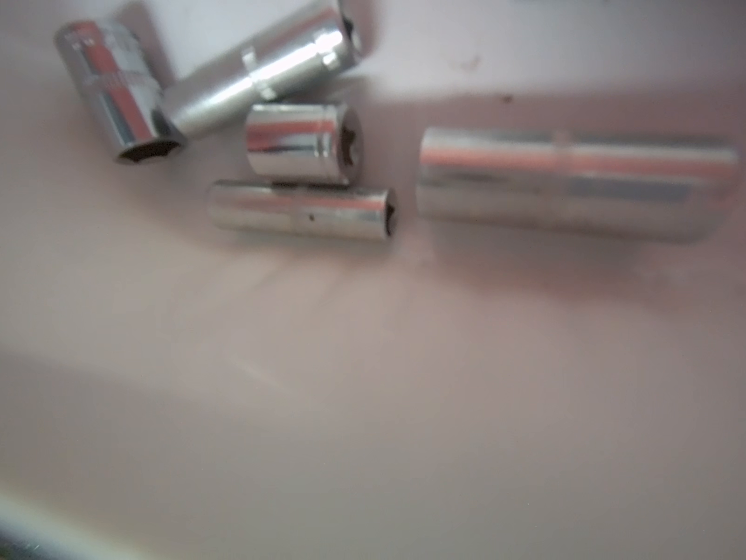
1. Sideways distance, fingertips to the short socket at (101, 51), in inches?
Left 2.7in.
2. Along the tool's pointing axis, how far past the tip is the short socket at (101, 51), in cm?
2.3cm.
